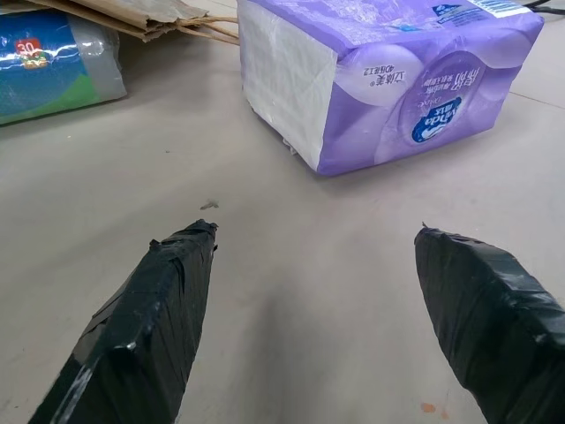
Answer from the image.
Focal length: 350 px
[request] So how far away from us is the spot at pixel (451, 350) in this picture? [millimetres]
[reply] ~81 mm
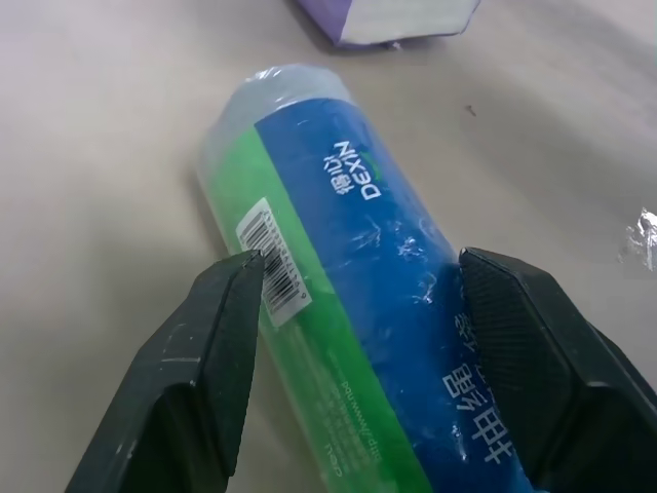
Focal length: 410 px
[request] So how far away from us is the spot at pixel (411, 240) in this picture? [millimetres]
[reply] ~99 mm
